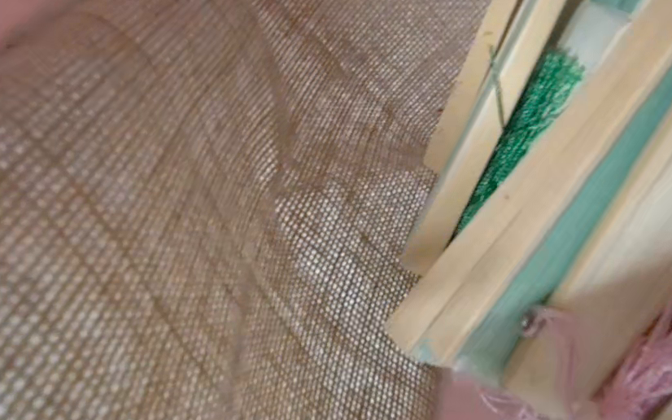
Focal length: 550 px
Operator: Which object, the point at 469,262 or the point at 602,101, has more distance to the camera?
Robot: point at 469,262
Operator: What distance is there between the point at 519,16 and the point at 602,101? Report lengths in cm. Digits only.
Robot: 4.0
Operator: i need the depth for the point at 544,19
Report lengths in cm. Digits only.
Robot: 15.7
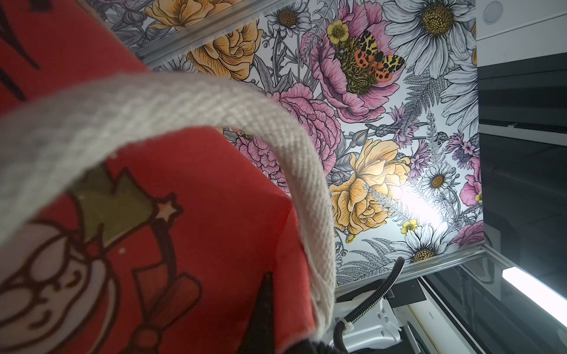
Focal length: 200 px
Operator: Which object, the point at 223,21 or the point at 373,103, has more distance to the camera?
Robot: point at 373,103
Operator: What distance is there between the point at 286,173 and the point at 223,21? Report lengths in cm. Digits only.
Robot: 63.3
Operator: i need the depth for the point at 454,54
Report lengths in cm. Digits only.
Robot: 60.9
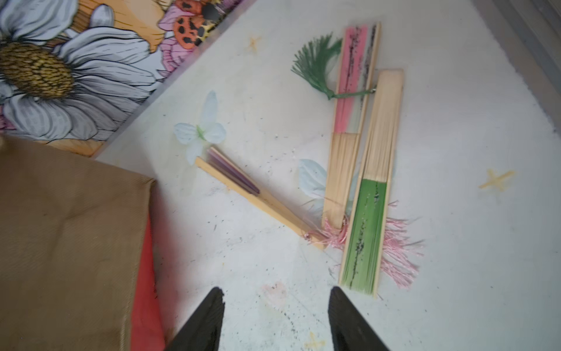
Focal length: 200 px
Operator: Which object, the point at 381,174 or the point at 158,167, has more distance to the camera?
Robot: point at 158,167
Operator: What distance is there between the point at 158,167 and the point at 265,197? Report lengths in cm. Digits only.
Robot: 23.8
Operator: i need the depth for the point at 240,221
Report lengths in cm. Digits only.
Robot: 28.1
